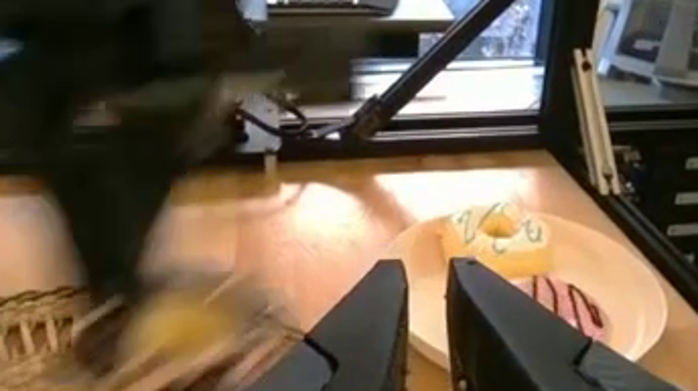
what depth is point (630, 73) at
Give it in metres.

The estimated depth of point (630, 73) from the camera is 2.004 meters.

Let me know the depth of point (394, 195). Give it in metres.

Relative to the camera, point (394, 195) sits at a depth of 0.633 meters.

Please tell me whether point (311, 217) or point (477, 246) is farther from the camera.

Comparing point (477, 246) and point (311, 217), the more distant object is point (311, 217).

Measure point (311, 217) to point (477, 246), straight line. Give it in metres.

The actual distance between point (311, 217) and point (477, 246) is close to 0.167 meters.

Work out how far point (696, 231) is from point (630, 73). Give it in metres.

Between point (696, 231) and point (630, 73), the distance is 1.413 meters.

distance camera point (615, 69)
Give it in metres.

In this image, the depth of point (615, 69) is roughly 2.035 meters.

